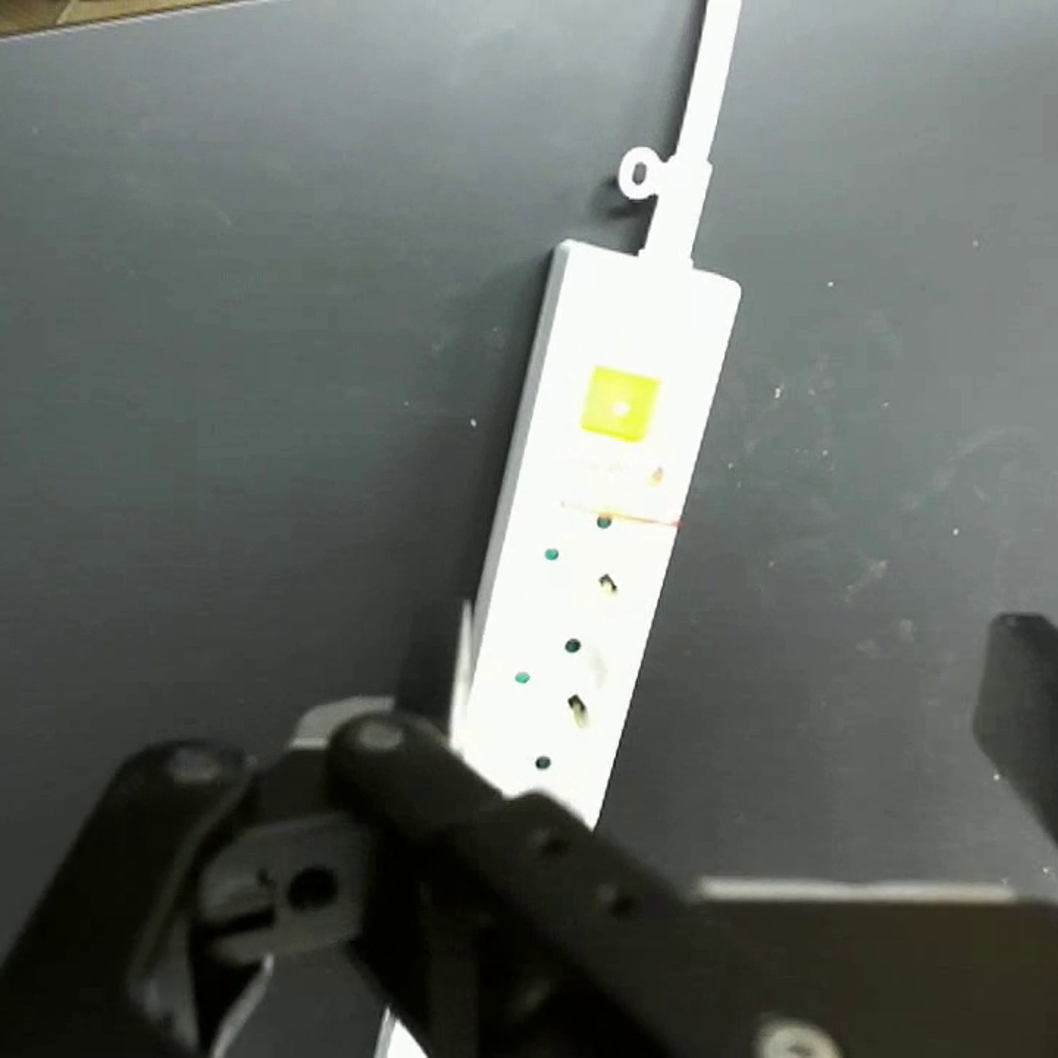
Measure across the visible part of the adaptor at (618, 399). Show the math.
Real span: about 5.4 cm
Opposite edges: (527, 375), (705, 423)
Apparent span = sqrt((705 - 527)^2 + (423 - 375)^2) = 184 px
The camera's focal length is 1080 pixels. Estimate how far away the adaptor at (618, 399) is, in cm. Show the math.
Distance from the camera = focal length * real span / apparent span = 1080 * 5.4 / 184 = 31.7 cm
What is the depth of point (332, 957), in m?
0.40
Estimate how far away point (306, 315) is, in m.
0.33
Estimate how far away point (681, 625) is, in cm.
37.6
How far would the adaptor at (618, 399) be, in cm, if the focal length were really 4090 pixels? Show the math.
Distance from the camera = focal length * real span / apparent span = 4090 * 5.4 / 184 = 120.0 cm
